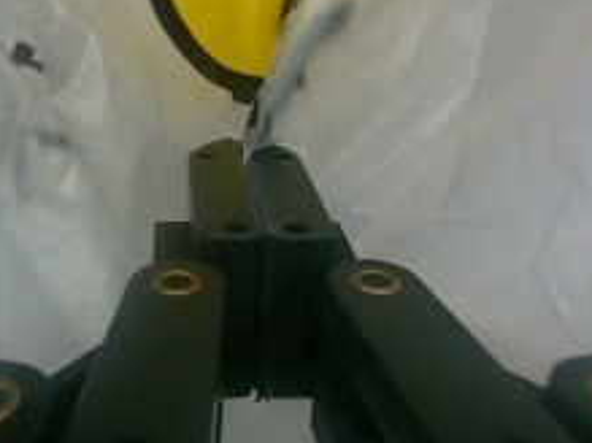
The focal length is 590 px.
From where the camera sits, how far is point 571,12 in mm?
159

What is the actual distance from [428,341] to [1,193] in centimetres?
10.9

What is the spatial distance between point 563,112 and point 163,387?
0.129 metres

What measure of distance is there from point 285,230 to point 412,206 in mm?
67

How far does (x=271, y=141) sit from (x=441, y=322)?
7.1 cm

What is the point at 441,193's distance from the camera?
15.4 centimetres

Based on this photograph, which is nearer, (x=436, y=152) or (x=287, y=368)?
(x=287, y=368)

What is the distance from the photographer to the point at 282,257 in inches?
3.39

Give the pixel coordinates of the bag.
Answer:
(277,98)

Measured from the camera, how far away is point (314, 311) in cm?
8.5

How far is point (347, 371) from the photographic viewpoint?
74 millimetres

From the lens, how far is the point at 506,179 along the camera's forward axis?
0.152 m

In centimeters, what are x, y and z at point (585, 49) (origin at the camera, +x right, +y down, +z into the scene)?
(7.0, -4.2, 15.6)

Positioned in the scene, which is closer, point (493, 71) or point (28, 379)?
point (28, 379)

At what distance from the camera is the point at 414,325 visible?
7.3 cm

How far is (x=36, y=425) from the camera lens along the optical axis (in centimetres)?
5.4

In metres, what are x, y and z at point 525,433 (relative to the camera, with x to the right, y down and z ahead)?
(0.020, 0.019, 0.058)
